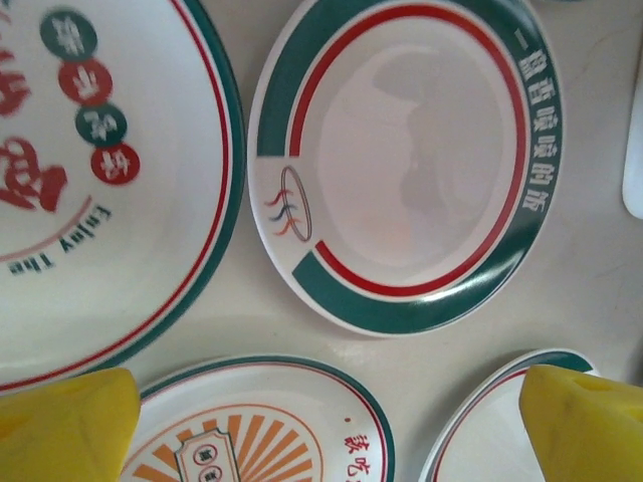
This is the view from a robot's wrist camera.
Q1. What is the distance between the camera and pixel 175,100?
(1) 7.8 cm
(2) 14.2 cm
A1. 2

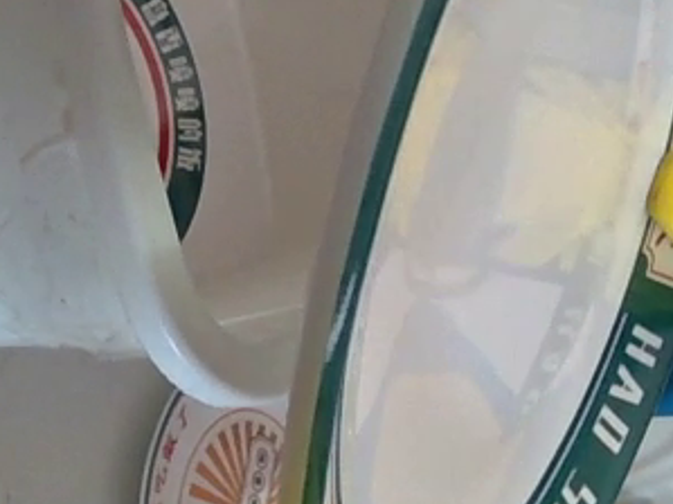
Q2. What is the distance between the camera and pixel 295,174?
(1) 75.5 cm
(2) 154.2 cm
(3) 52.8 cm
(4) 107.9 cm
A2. 3

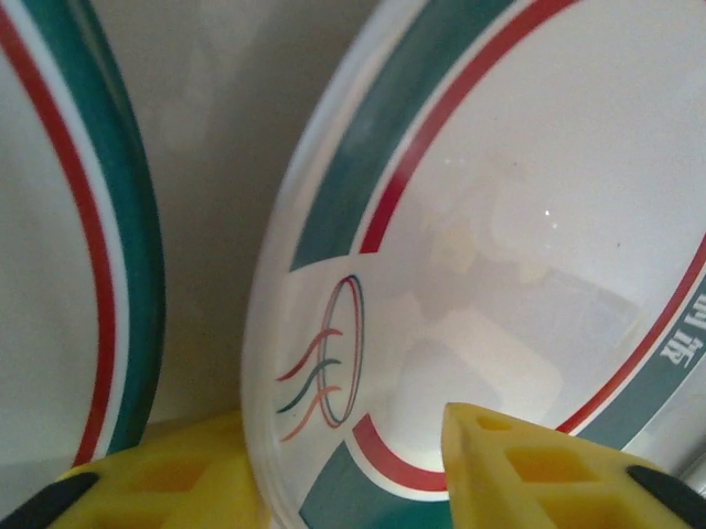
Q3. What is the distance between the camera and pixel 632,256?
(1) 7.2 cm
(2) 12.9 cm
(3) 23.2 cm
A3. 2

